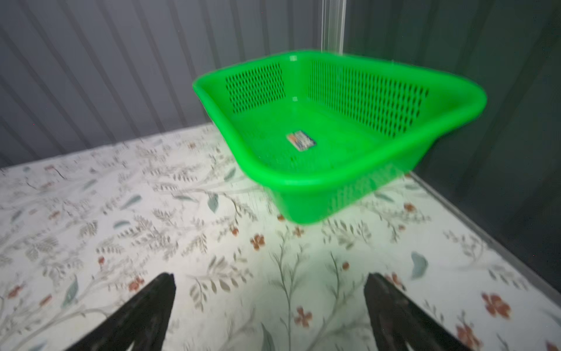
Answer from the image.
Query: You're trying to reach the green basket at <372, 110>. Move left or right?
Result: right
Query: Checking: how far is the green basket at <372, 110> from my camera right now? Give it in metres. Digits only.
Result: 0.312
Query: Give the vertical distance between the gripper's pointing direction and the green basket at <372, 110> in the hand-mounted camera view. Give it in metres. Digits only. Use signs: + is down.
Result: -0.027
